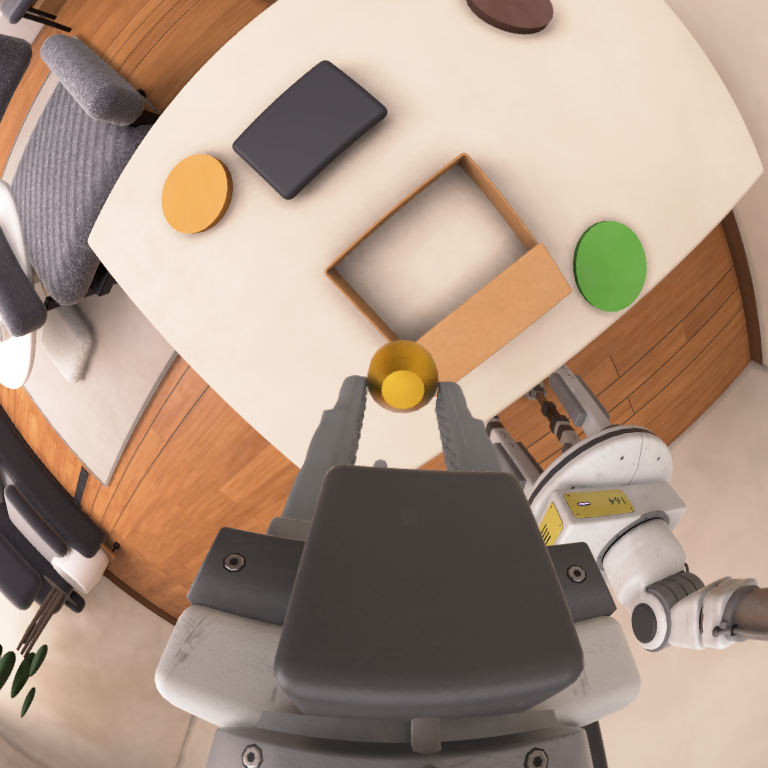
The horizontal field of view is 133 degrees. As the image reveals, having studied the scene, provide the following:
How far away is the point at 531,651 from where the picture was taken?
0.88 inches

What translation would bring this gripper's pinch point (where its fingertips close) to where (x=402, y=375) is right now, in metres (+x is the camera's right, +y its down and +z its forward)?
(-0.001, -0.009, -0.017)

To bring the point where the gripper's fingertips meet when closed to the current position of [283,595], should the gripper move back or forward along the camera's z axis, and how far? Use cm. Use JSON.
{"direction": "back", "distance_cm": 12.1}

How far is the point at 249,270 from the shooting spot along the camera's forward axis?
1.115 ft

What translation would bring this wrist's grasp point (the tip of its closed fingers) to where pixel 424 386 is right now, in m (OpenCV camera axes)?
(0.010, -0.004, -0.015)

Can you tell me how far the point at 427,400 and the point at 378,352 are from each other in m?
0.034

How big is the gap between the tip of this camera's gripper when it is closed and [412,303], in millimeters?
204

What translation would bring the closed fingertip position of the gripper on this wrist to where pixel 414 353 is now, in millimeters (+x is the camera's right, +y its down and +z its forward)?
(5, -19, -13)

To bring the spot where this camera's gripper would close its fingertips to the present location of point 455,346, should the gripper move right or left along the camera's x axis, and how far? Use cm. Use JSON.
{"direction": "right", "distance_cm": 6.0}

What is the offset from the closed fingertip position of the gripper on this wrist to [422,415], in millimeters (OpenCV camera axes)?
(39, 34, 238)

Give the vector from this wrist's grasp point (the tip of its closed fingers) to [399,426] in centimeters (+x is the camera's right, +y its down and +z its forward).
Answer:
(1.1, 4.9, 24.6)

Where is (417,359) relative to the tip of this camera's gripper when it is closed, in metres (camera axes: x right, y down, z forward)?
(0.007, -0.016, -0.014)

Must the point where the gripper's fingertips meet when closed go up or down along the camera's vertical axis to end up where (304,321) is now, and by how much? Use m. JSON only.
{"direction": "up", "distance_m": 0.076}

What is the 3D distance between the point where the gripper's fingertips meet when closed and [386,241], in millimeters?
217

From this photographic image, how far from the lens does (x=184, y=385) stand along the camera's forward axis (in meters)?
1.349

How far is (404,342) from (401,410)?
1.33 inches

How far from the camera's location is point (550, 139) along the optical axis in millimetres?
258

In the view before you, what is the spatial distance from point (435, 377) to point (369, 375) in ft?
0.106

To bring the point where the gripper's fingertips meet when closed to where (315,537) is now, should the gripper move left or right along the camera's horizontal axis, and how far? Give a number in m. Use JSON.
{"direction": "left", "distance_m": 0.017}

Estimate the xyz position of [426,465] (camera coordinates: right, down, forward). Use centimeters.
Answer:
(19.2, 36.8, 145.5)
